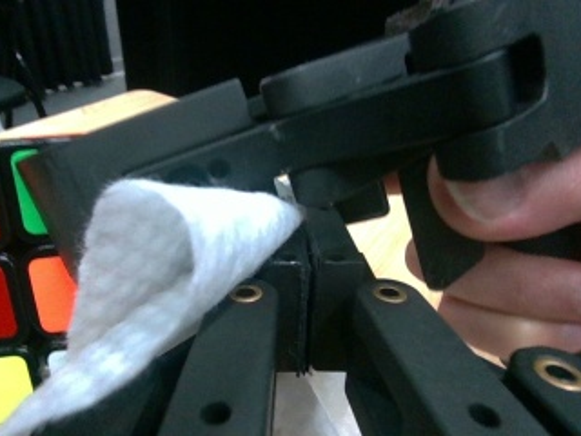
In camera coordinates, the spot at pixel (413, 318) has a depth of 79 millimeters.
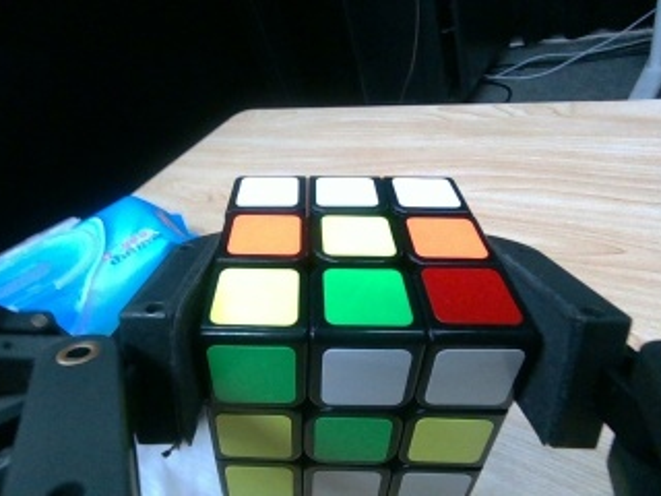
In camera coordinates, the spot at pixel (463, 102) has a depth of 1669 millimeters.
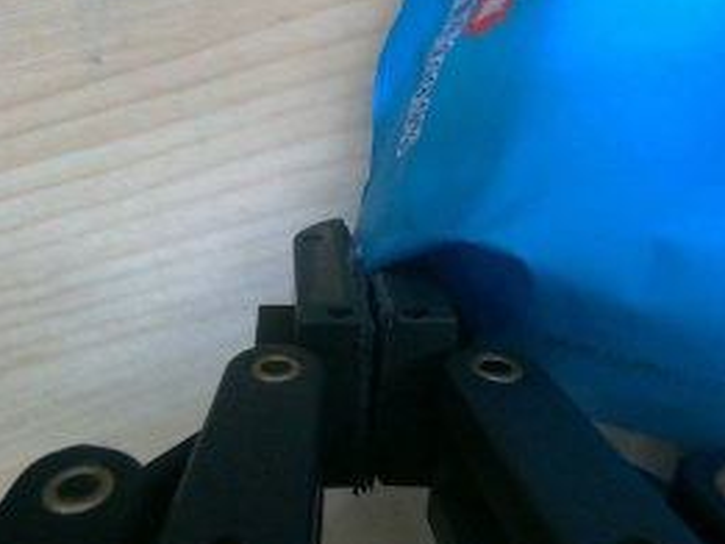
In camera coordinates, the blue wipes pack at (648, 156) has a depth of 77 millimeters.
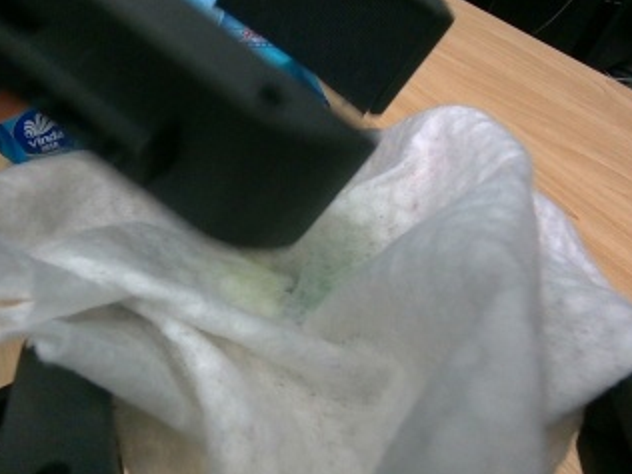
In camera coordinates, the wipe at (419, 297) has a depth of 70 millimeters.
